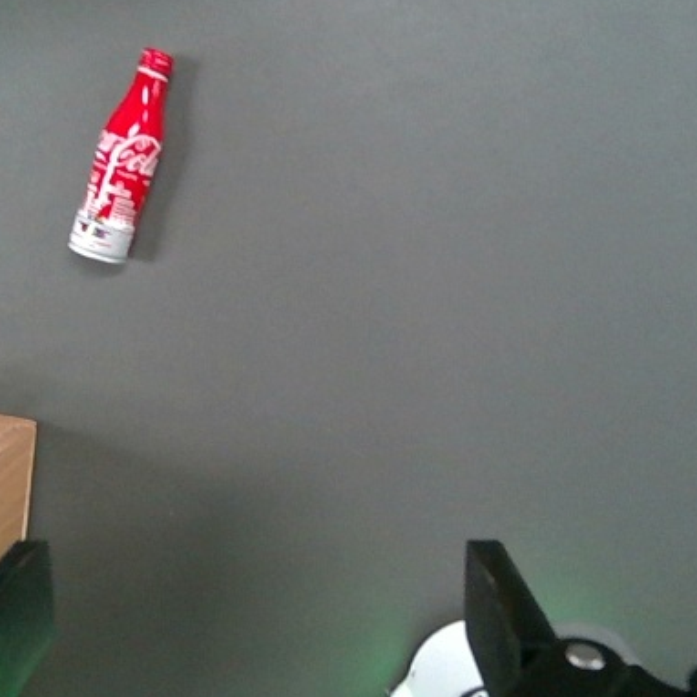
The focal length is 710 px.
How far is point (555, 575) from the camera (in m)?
0.701
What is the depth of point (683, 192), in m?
0.640
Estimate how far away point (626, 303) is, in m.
0.658
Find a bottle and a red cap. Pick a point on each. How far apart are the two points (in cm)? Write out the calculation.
Bottle: at (130, 139), depth ≈ 60.5 cm
Red cap: at (154, 61), depth ≈ 60.8 cm
Offset in the image plane ≈ 7.2 cm
Depth offset = 60.8 − 60.5 = 0.3 cm
Distance = √(offset in the image plane² + depth offset²) = √(7.2² + 0.3²) = 7.2 cm
